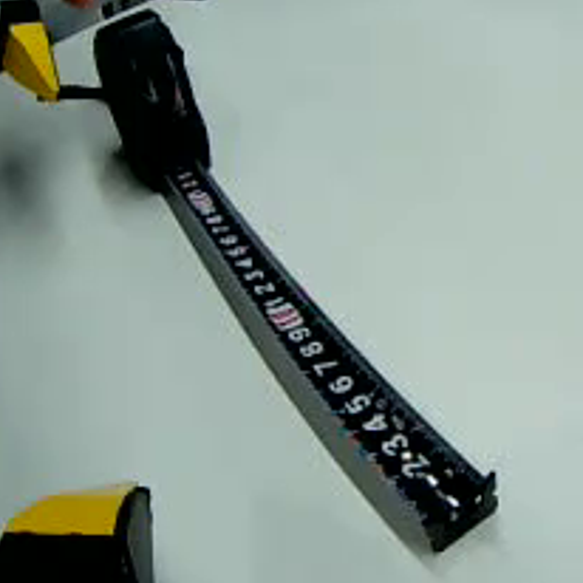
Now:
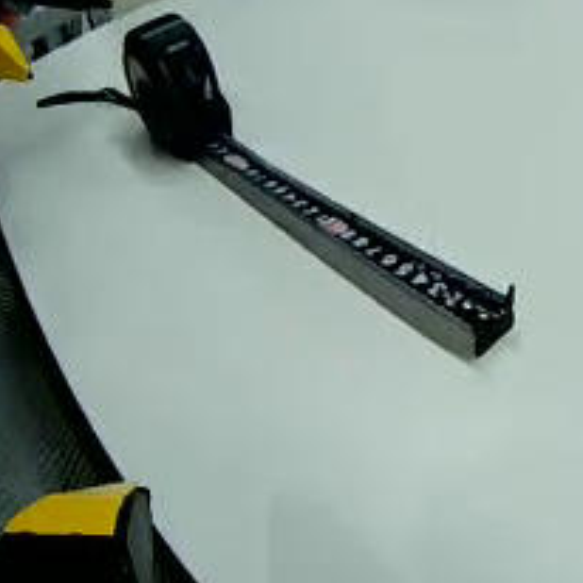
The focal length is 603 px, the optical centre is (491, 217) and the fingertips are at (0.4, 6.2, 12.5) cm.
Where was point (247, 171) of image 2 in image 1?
[210, 216]
